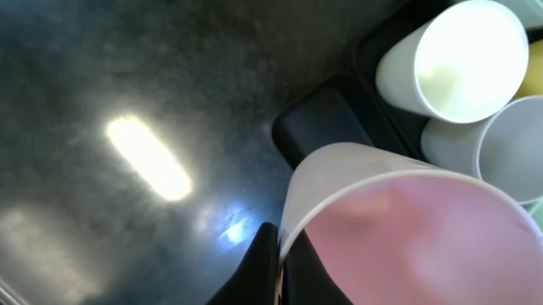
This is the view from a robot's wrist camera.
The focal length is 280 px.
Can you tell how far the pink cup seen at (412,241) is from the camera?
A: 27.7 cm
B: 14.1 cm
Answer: B
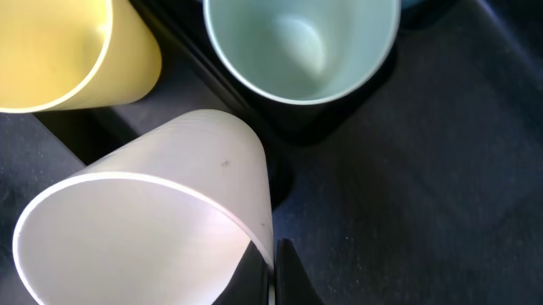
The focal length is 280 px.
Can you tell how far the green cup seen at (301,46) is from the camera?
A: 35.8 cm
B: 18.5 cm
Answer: B
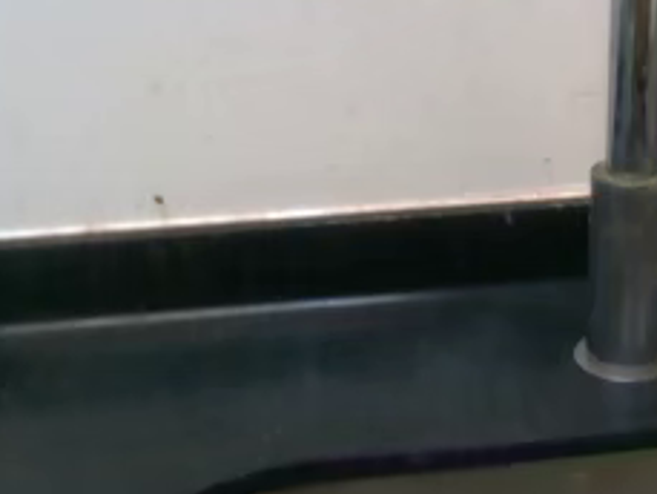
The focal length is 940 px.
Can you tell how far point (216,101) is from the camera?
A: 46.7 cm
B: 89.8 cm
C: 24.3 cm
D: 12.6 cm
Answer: A
